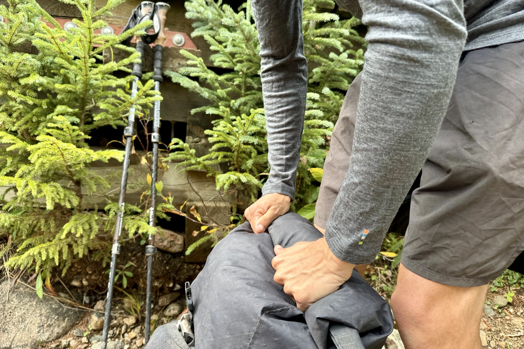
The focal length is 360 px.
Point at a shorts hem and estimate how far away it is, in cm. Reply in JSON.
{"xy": [443, 277], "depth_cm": 61.3}
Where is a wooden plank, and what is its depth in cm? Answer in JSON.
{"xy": [141, 184], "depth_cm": 141.7}
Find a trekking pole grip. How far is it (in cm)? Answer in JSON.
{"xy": [158, 64], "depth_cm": 133.1}
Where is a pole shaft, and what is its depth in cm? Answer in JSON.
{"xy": [153, 202], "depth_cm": 127.5}
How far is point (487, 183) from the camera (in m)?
0.580
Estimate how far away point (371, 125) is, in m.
0.544
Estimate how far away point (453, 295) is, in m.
0.622
